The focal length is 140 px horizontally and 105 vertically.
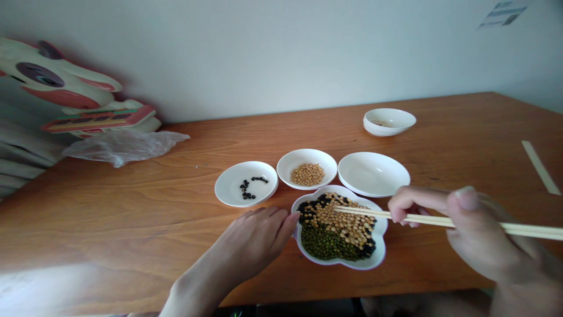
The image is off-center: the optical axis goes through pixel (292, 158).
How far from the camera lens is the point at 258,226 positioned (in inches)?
7.17

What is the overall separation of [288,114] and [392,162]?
406mm

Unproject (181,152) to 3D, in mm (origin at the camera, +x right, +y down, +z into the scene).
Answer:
(-332, -25, 409)

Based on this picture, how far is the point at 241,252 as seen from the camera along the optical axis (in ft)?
0.51

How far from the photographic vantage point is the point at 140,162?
15.64 inches

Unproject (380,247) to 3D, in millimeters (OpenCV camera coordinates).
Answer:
(121, 162, 187)

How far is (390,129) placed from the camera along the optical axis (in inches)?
14.23

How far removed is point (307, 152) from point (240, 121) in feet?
1.17

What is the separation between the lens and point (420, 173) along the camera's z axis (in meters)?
0.30

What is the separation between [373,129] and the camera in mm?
372

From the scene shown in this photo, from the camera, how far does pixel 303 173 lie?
306 millimetres

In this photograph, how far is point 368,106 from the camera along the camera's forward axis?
51.9cm

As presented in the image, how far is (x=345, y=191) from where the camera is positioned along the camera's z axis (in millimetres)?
248

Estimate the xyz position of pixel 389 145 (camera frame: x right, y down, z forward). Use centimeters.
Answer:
(25.6, -4.9, 35.9)
